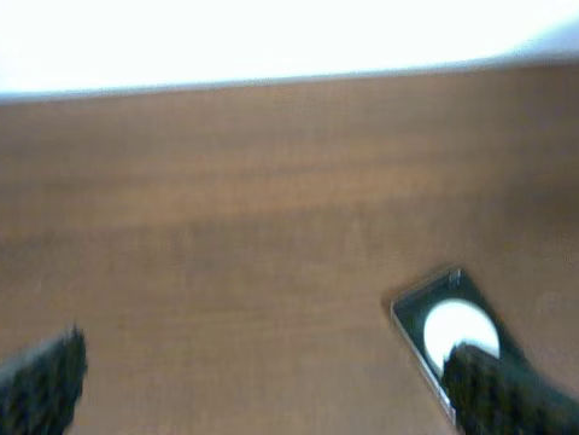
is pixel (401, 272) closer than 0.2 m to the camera no
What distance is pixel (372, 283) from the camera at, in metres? 0.312 m
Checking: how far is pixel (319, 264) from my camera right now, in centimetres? 31.5 cm
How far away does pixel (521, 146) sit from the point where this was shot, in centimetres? 36.7 cm
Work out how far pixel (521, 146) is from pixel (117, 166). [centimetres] 36.5 cm
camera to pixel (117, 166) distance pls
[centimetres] 33.4 cm
